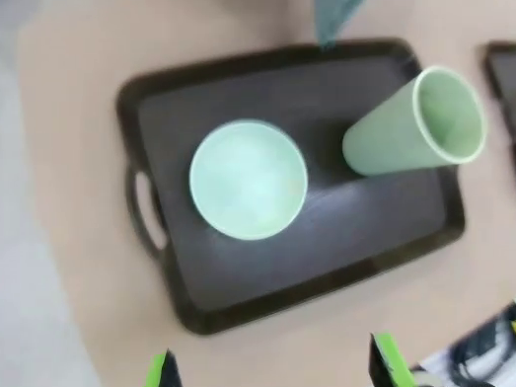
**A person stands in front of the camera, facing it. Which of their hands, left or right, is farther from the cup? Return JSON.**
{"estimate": "right"}

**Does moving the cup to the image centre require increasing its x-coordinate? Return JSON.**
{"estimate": "no"}

